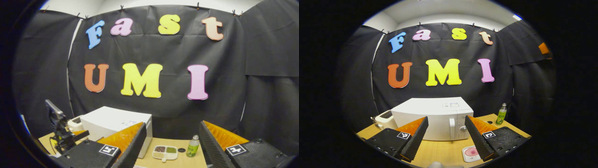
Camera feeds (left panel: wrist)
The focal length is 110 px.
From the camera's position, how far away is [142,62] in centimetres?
89.2

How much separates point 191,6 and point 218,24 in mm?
359

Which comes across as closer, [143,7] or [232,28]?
[232,28]

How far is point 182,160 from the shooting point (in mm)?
465

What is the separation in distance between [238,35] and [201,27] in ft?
1.23

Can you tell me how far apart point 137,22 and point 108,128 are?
101.8 centimetres

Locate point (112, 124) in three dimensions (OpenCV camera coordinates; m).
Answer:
(-0.219, 0.259, 0.538)

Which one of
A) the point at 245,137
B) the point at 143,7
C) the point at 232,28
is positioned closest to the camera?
the point at 245,137

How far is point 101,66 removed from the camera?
0.94 metres

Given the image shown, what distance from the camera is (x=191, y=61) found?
2.593 ft

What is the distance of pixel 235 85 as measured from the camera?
679 millimetres

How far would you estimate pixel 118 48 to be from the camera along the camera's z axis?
927 mm

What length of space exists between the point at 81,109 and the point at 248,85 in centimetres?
173.8

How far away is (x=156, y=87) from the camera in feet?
2.87

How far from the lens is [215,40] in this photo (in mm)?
712

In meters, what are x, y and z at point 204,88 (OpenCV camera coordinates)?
(0.434, 0.048, 0.769)

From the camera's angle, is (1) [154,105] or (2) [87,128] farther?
(1) [154,105]

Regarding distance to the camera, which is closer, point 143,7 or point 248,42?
point 248,42

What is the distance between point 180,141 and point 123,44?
1062 mm

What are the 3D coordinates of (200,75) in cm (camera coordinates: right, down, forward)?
(40.2, -7.2, 77.2)

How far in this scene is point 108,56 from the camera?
92.5 centimetres

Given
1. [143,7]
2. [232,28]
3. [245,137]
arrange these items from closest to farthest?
[245,137] < [232,28] < [143,7]

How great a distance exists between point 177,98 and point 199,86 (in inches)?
7.97
